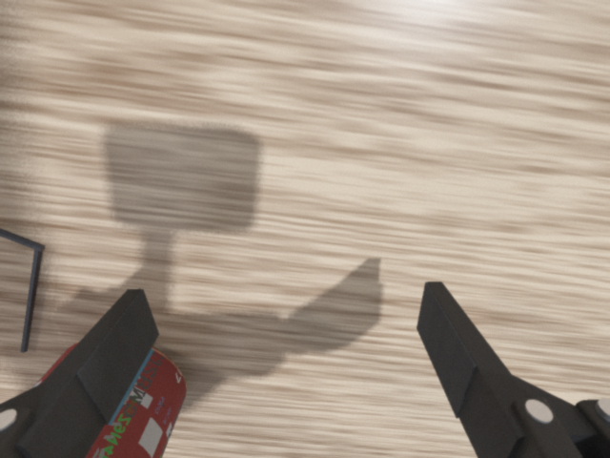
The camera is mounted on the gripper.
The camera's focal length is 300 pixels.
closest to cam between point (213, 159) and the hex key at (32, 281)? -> point (213, 159)
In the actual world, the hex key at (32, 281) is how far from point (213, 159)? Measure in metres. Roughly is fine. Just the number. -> 0.11
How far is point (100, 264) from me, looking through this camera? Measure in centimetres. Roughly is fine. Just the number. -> 15
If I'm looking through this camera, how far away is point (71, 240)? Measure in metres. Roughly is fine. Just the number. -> 0.14
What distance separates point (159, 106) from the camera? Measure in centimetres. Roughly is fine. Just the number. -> 11
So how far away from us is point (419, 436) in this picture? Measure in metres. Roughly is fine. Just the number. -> 0.21
